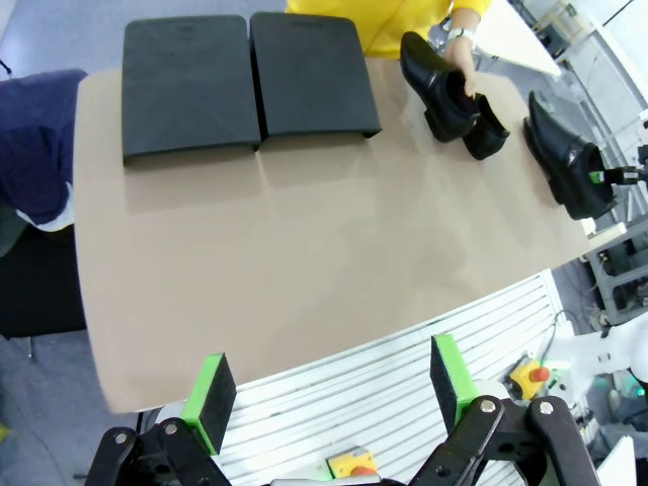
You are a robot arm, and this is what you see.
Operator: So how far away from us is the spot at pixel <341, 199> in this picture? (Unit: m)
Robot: About 0.635 m.
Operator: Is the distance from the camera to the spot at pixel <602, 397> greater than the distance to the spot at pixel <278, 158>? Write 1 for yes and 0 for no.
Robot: 1
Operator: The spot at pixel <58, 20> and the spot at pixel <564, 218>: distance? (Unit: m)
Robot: About 2.697 m.
